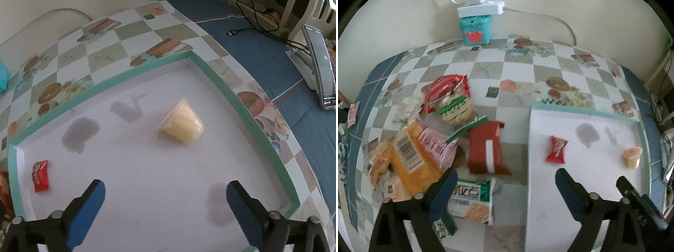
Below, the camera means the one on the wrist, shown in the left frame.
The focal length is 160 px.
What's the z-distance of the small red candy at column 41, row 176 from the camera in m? 0.144
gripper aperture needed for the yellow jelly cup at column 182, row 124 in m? 0.038
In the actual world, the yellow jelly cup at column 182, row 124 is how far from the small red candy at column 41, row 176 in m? 0.172
